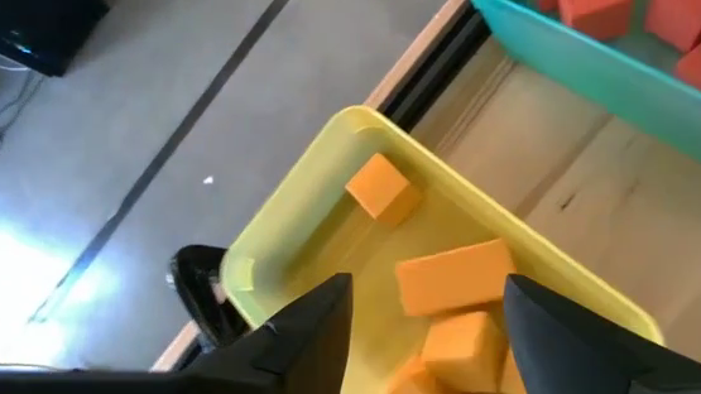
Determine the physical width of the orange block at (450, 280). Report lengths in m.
0.028 meters.
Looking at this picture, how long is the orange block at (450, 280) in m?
0.059 meters.
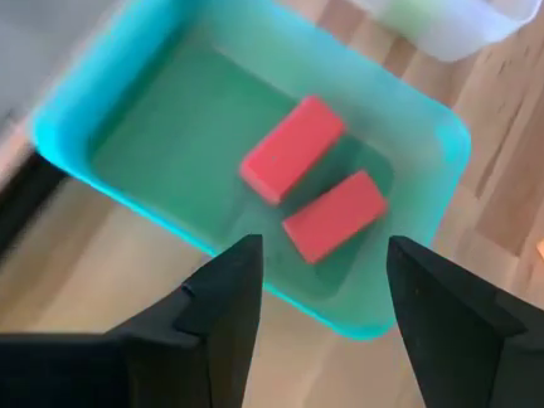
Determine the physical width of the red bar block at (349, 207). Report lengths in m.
0.029 meters.
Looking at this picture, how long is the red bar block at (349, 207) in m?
0.061 meters.
